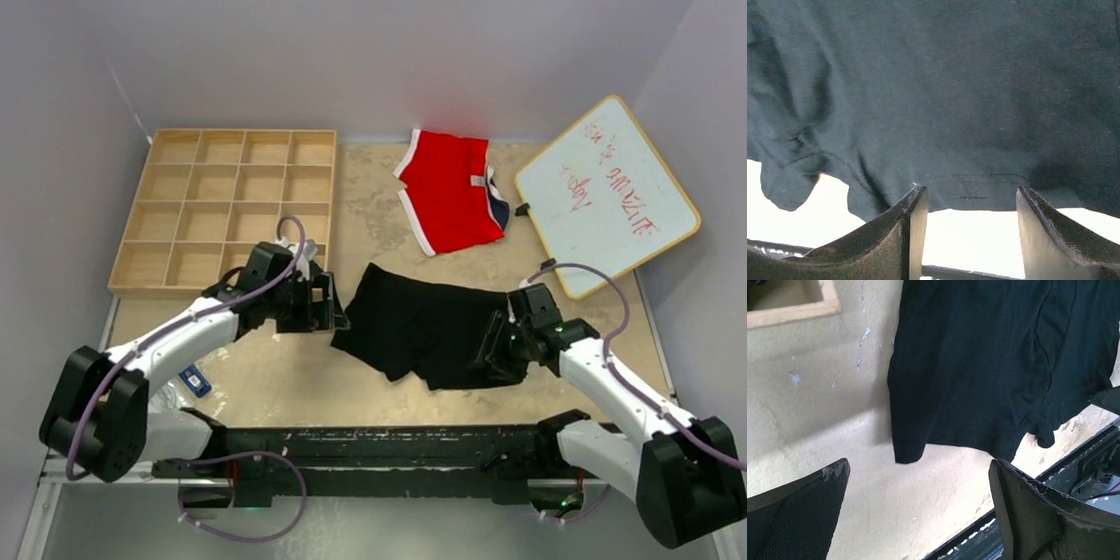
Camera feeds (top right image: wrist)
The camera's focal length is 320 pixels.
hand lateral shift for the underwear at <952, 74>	0.009 m to the left
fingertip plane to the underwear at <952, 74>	0.035 m
